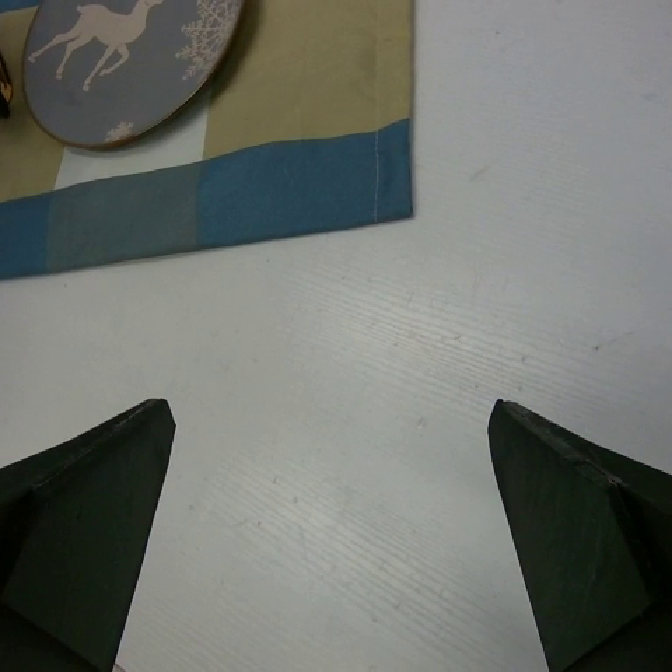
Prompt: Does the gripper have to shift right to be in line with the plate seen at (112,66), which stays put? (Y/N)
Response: N.

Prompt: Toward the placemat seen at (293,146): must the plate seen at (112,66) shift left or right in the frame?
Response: right

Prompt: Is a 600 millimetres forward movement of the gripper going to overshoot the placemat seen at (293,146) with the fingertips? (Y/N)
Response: Y.

